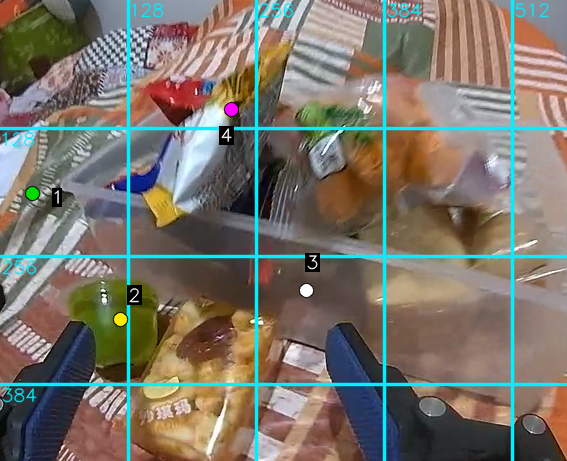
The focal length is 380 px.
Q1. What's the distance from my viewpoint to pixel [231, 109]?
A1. 13.0 cm.

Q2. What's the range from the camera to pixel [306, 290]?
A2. 15.3 cm.

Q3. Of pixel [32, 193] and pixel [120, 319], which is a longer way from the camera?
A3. Pixel [32, 193].

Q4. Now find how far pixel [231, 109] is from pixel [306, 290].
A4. 7.5 cm.

